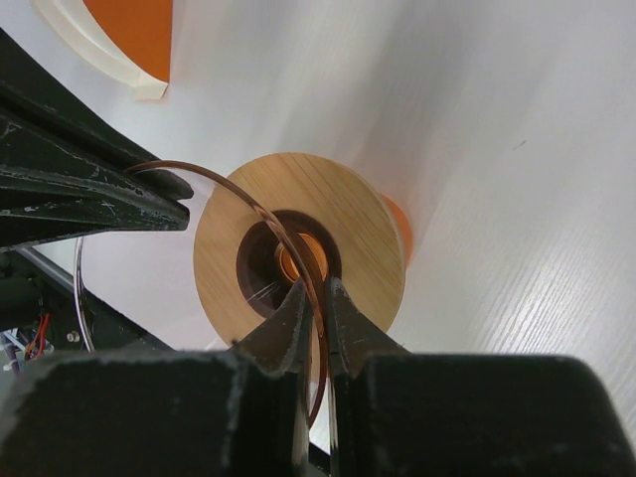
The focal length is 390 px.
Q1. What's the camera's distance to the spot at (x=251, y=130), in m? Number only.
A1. 0.362

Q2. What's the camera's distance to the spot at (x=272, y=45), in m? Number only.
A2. 0.348

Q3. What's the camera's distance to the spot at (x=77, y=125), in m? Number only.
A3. 0.113

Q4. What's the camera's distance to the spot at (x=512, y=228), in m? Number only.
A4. 0.289

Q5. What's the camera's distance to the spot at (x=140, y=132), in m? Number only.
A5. 0.411

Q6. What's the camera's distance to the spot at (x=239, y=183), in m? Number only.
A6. 0.209

